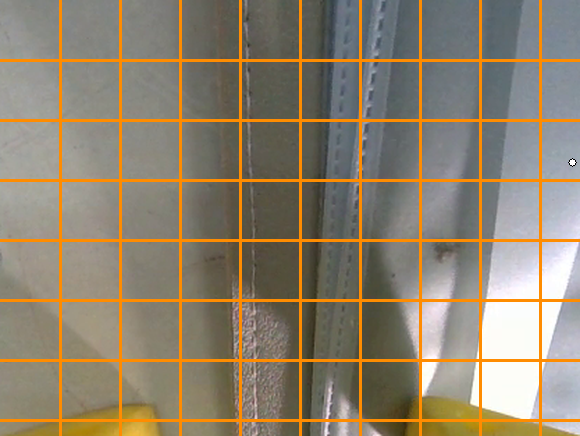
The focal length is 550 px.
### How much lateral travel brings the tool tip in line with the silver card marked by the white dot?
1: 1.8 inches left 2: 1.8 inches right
2: 1.8 inches right

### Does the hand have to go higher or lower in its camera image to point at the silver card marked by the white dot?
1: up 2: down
1: up

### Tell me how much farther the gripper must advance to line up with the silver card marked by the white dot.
0.4 inches

